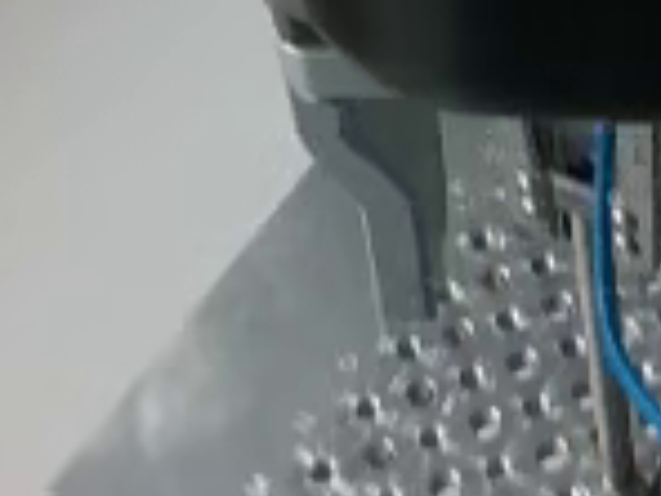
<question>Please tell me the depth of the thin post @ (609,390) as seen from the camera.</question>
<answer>Approximately 31.7 cm.</answer>
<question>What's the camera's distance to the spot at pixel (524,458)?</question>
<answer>Approximately 34.4 cm.</answer>
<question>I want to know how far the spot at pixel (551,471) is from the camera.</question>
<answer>Approximately 34.1 cm.</answer>
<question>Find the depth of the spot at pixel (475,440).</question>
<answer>Approximately 35.0 cm.</answer>
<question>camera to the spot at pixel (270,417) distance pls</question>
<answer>Approximately 37.0 cm.</answer>
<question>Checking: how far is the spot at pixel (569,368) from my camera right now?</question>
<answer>Approximately 35.7 cm.</answer>
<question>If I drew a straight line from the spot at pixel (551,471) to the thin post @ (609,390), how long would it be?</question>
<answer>Approximately 3.4 cm.</answer>
